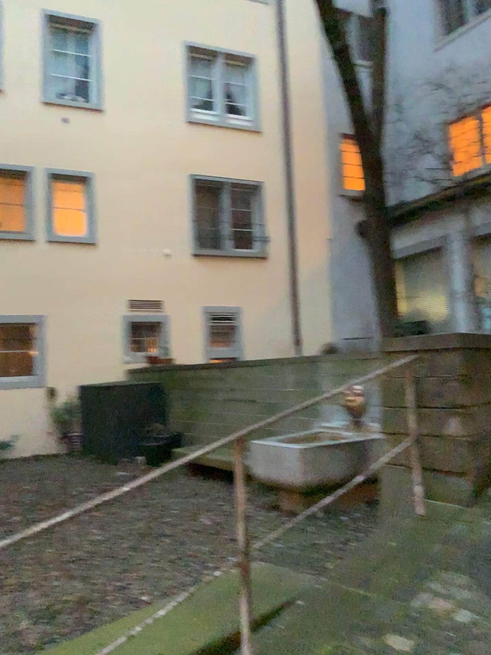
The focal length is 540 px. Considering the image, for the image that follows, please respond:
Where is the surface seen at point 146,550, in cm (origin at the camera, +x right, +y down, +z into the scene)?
(-73, 171, 404)

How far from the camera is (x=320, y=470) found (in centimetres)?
455

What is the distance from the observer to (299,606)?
2.19 meters

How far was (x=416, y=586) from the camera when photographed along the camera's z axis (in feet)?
6.94

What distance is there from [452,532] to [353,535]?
1.46 m

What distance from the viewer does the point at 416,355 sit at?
3.04 m

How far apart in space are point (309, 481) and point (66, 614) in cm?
216

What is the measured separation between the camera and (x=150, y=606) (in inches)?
106

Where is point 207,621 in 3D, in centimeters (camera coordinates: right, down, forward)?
(-16, 131, 235)

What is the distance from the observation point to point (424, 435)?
9.75ft

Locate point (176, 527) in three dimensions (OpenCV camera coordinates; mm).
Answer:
(-567, 1723, 4527)

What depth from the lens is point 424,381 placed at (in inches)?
119

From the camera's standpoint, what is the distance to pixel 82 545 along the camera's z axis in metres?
4.23

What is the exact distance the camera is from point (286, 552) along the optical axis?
352 cm
